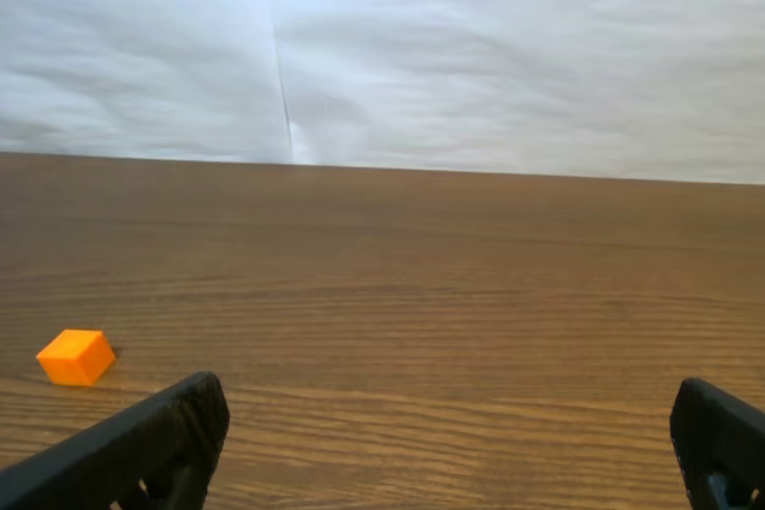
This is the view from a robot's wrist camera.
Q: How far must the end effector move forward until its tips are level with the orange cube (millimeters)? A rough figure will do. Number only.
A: 154
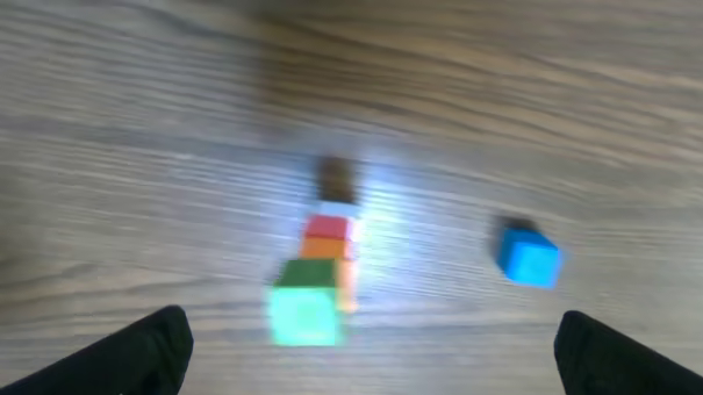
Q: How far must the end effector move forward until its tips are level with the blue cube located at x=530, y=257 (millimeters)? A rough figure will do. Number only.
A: 113
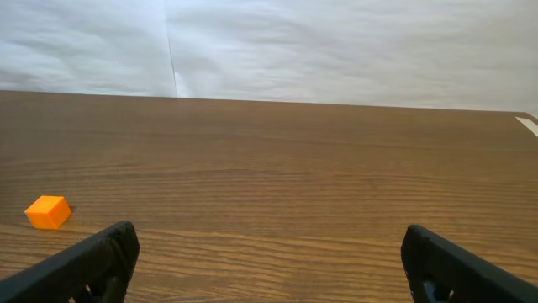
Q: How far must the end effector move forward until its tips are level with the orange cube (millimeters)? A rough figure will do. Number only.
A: 154
